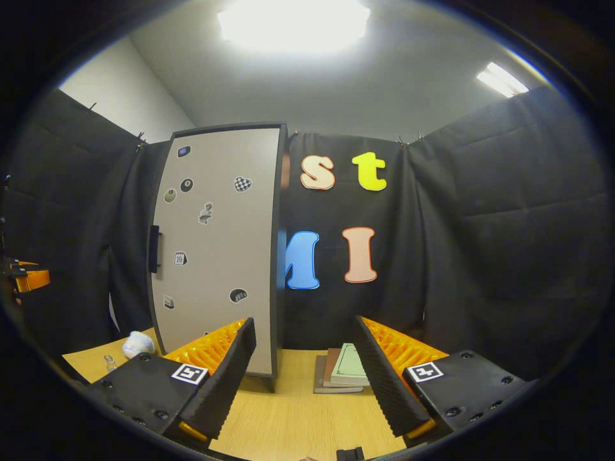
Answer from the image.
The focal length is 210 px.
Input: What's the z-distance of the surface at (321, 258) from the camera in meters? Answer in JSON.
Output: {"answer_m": 1.069}
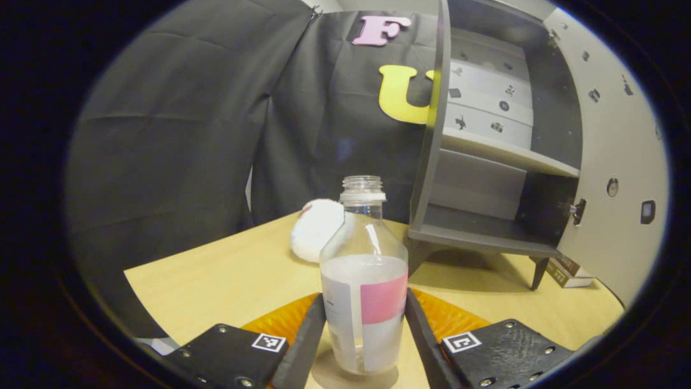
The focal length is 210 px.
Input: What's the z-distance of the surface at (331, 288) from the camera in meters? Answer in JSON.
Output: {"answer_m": 0.112}
